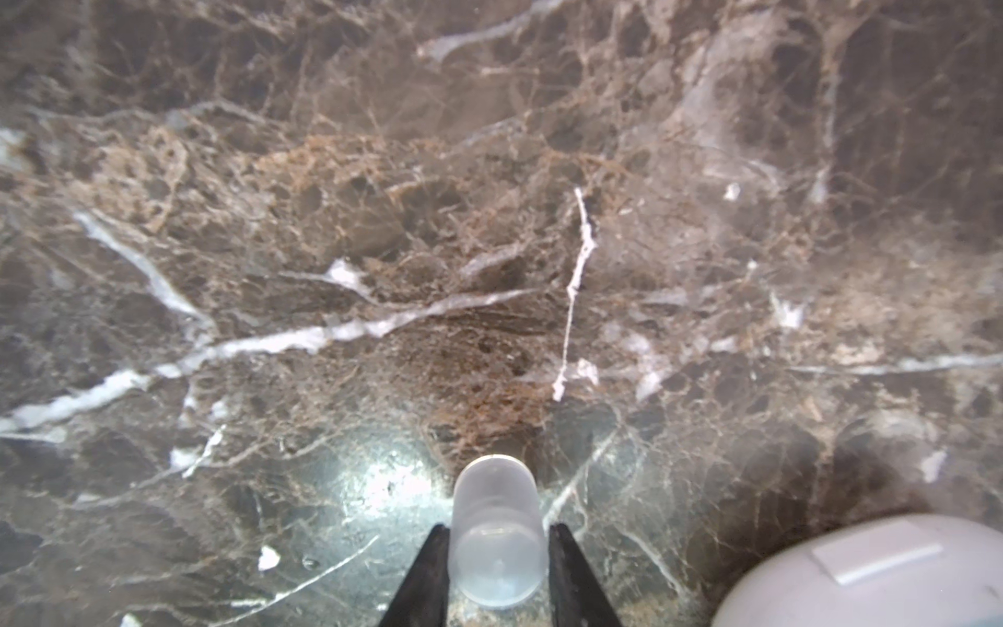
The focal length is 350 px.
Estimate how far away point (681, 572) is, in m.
0.119
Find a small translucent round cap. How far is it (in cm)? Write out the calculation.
Position in the image: (496, 534)
Endpoints: (451, 529), (544, 534)
Size in the image = sqrt((544 - 451)^2 + (534 - 529)^2) = 93 px
Real size: about 2.4 cm
Depth = focal length * real size / size in the image = 350 * 2.4 / 93 = 9.0 cm
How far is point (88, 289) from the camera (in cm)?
9.0
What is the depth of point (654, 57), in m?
0.085
